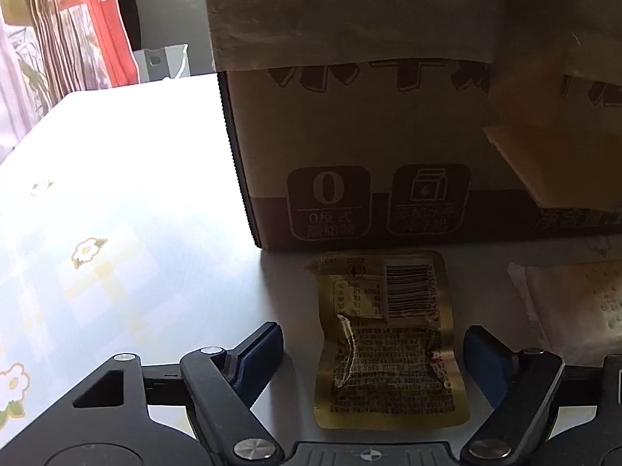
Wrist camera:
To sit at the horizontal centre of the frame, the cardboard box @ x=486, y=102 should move left.
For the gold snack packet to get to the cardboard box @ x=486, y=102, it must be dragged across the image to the right.
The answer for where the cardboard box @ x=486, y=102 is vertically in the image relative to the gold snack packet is up.
